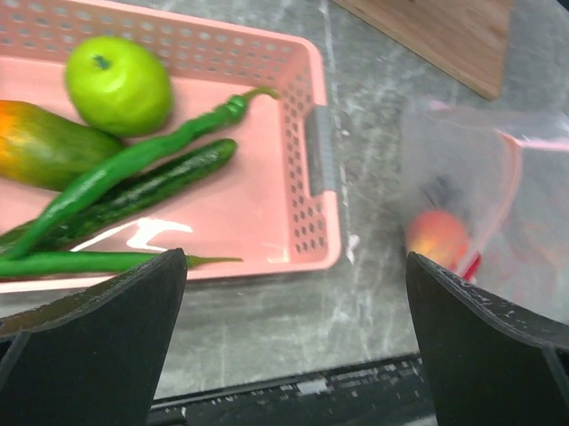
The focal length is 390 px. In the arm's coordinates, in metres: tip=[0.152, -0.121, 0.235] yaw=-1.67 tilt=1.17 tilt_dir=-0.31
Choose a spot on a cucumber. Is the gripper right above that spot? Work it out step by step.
Cucumber: at (148, 188)
Spot straight below the gripper: (196, 286)
Gap right in the picture ≈ -0.051 m
Gap up in the picture ≈ 0.077 m
Picture right, in the arm's axes = (cos(yaw), sin(yaw)) = (cos(-1.67), sin(-1.67)) = (-0.099, -0.995)
Picture up, in the arm's axes = (-sin(yaw), cos(yaw)) = (0.995, -0.099)
Move = gap right * picture right + gap up * picture up = -0.051 * (-0.099, -0.995) + 0.077 * (0.995, -0.099) = (0.082, 0.043) m
Target = tip + move = (0.152, -0.121) + (0.082, 0.043) = (0.234, -0.078) m
Length of the move = sqrt(0.082^2 + 0.043^2) = 0.093 m
Lined up (within 0.02 m)? 0.093 >= 0.02, so no
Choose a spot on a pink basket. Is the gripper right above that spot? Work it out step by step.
Pink basket: at (255, 215)
Spot straight below the gripper: (196, 286)
Gap right in the picture ≈ 0.051 m
Gap up in the picture ≈ 0.071 m
Picture right, in the arm's axes = (cos(yaw), sin(yaw)) = (cos(-1.67), sin(-1.67)) = (-0.099, -0.995)
Picture up, in the arm's axes = (-sin(yaw), cos(yaw)) = (0.995, -0.099)
Move = gap right * picture right + gap up * picture up = 0.051 * (-0.099, -0.995) + 0.071 * (0.995, -0.099) = (0.066, -0.058) m
Target = tip + move = (0.152, -0.121) + (0.066, -0.058) = (0.218, -0.179) m
Length of the move = sqrt(0.066^2 + (-0.058)^2) = 0.088 m
Lined up (within 0.02 m)? 0.088 >= 0.02, so no
